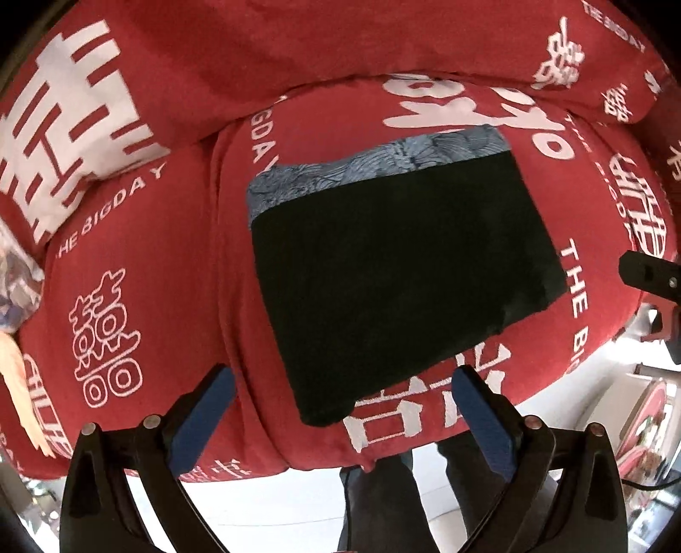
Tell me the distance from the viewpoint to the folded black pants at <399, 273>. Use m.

Approximately 0.193 meters.

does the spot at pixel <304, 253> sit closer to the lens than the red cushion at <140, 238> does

yes

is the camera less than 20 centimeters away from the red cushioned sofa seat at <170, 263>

no

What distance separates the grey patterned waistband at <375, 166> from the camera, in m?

The camera is 0.203 meters from the grey patterned waistband at <375, 166>.

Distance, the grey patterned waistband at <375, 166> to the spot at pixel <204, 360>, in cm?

roughly 27.0 centimeters

